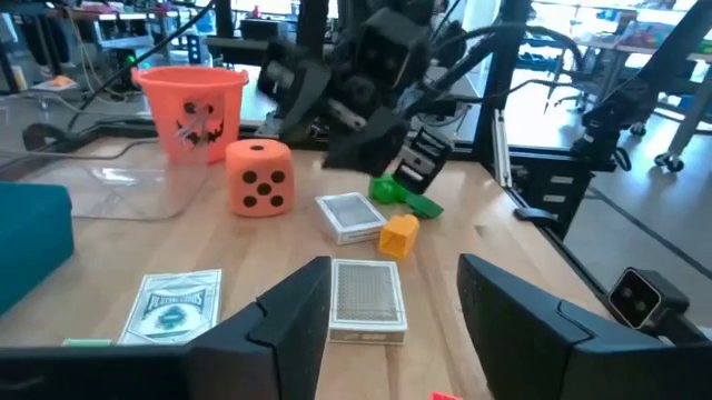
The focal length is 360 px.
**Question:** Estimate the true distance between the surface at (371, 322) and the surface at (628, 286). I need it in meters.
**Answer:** 0.248 meters.

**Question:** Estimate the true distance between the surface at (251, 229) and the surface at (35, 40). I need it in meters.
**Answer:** 4.946 meters.

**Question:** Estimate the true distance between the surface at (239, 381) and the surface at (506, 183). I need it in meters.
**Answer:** 0.632 meters.

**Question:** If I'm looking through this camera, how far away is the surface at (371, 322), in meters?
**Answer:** 0.292 meters.

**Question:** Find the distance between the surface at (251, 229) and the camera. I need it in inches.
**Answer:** 17.1 inches.

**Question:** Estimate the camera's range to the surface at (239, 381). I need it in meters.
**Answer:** 0.046 meters.

